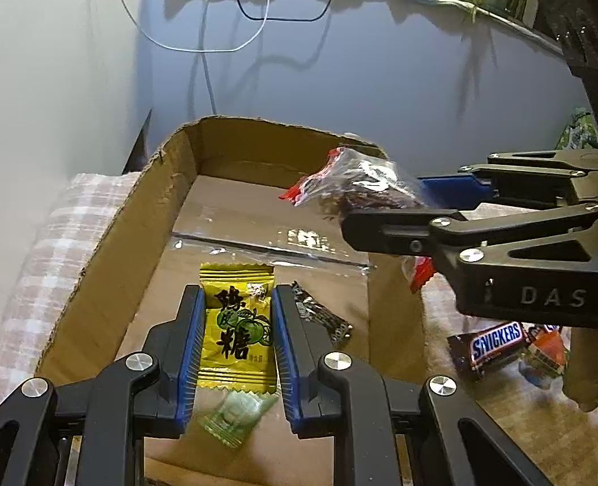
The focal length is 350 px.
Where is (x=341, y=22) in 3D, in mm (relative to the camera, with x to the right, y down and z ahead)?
(97, -413, 570)

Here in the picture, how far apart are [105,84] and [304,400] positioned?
448 mm

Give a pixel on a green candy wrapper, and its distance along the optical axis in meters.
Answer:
(236, 416), 0.170 meters

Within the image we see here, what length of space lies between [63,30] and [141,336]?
289 millimetres

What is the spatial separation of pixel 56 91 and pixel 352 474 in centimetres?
35.2

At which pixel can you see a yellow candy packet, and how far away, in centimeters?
[236,328], 11.6 centimeters

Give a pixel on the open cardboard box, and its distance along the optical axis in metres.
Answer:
(109,259), 0.172 metres

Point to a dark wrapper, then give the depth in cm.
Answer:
(321,313), 22.2 cm

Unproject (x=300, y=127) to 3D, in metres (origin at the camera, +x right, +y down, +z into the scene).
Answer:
(0.003, -0.094, 0.277)

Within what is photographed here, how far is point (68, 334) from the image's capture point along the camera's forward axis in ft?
0.445

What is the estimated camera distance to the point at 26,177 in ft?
0.710

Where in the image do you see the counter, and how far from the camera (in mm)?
(40,259), 216 mm

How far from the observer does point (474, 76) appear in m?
0.677

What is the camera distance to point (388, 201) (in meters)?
0.154

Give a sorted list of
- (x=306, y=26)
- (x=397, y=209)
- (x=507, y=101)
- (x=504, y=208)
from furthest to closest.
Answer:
(x=507, y=101) > (x=306, y=26) > (x=504, y=208) > (x=397, y=209)

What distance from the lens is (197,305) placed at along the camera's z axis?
10.7cm

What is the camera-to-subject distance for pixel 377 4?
0.545 m

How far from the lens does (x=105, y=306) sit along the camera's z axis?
16.8cm

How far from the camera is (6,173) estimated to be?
0.610 feet

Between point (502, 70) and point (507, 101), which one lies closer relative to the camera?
point (502, 70)

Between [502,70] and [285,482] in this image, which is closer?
[285,482]

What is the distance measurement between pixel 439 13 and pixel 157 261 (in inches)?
27.78
